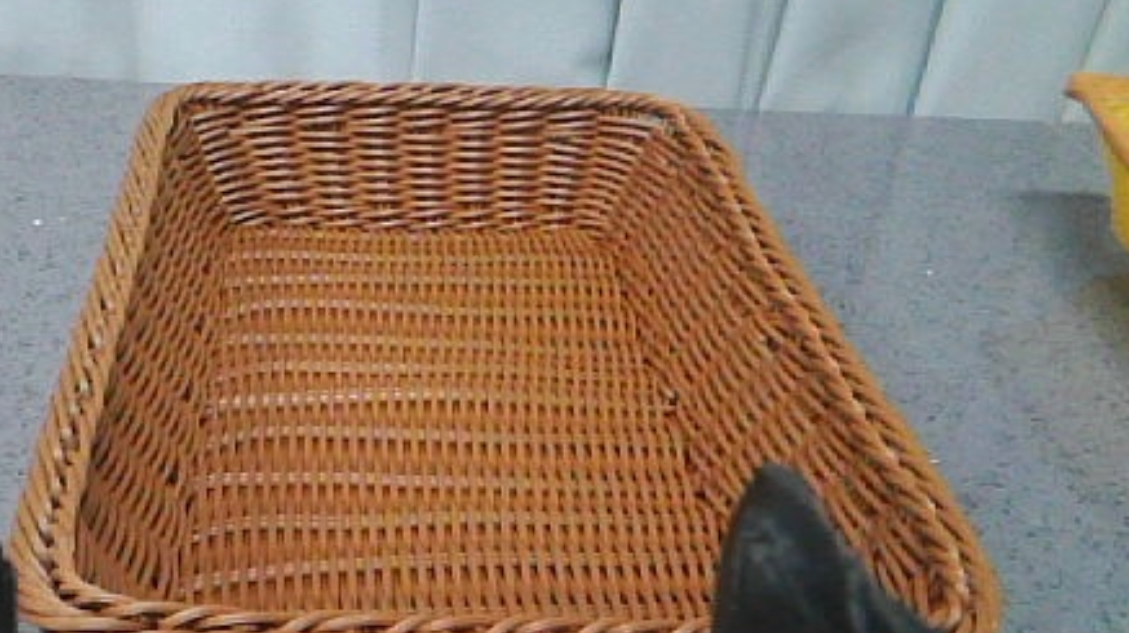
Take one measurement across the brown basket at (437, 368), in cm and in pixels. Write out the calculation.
Physical size ~ 24.1 cm
Edges: (49, 416), (880, 393)
Size in pixels = sqrt((880 - 49)**2 + (416 - 393)**2) = 831 px
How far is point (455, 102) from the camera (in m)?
0.557
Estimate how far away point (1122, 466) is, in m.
0.472
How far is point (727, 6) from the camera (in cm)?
71.8
